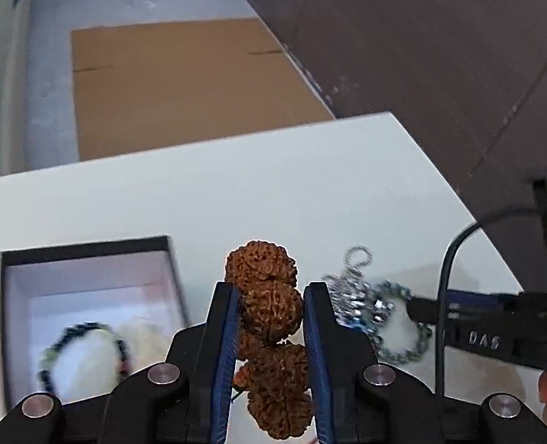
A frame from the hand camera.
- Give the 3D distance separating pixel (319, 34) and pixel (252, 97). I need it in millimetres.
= 278
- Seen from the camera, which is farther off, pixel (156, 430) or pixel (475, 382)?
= pixel (475, 382)
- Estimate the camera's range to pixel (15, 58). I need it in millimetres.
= 679
